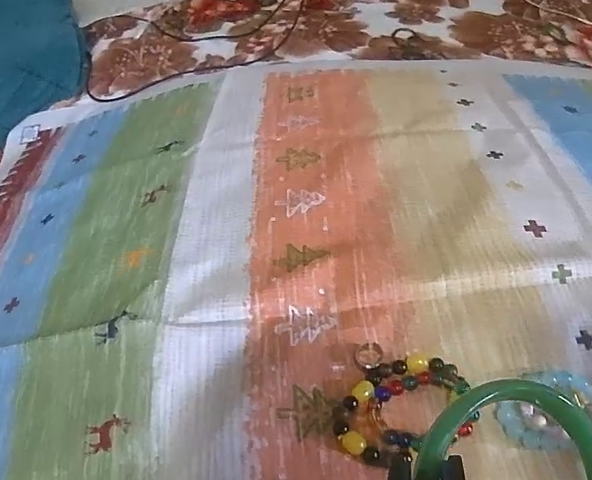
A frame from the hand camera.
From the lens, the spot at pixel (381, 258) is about 362 millimeters away.
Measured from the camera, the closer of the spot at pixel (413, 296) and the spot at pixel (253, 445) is the spot at pixel (253, 445).
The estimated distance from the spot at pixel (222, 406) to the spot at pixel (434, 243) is 199 millimeters.
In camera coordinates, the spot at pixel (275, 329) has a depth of 325 millimeters.
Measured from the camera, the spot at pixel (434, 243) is 365 millimeters away.
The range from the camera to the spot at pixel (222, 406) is 285 millimeters.
